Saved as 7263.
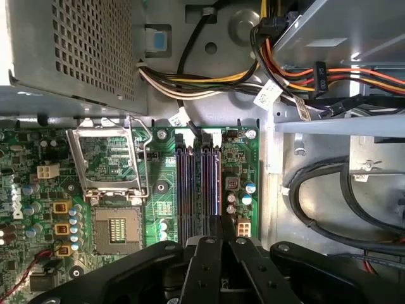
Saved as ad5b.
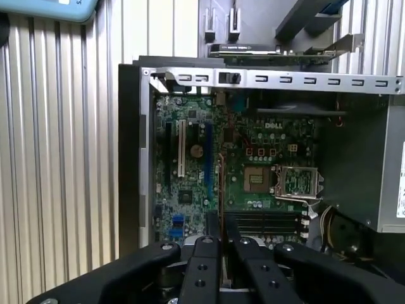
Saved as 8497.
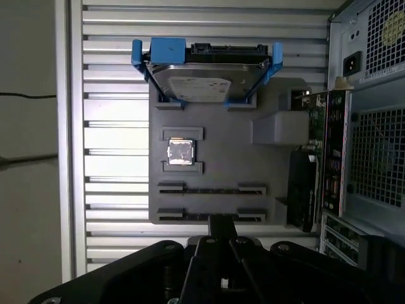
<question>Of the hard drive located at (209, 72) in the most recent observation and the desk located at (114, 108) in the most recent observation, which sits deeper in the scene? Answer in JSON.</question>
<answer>{"value": "desk"}</answer>
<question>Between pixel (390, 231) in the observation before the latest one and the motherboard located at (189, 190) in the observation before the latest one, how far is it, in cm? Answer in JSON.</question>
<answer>{"value_cm": 25.7}</answer>
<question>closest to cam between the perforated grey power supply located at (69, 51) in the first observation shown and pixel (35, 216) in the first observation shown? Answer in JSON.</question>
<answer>{"value": "perforated grey power supply located at (69, 51) in the first observation shown"}</answer>
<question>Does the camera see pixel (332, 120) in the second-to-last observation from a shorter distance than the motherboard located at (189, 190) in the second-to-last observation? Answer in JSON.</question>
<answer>{"value": true}</answer>
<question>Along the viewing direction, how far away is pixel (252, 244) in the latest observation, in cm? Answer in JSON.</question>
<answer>{"value_cm": 11.3}</answer>
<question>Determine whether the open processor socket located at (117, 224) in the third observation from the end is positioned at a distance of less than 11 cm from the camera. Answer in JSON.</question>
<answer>{"value": false}</answer>
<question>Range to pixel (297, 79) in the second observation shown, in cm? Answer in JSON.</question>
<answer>{"value_cm": 22.5}</answer>
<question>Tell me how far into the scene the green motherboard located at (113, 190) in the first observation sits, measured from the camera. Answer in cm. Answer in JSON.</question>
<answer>{"value_cm": 20.0}</answer>
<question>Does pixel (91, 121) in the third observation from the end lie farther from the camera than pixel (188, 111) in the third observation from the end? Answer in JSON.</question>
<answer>{"value": false}</answer>
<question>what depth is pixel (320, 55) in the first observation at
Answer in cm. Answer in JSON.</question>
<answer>{"value_cm": 16.3}</answer>
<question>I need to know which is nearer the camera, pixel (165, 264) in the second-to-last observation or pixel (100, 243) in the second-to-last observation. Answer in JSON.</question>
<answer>{"value": "pixel (165, 264) in the second-to-last observation"}</answer>
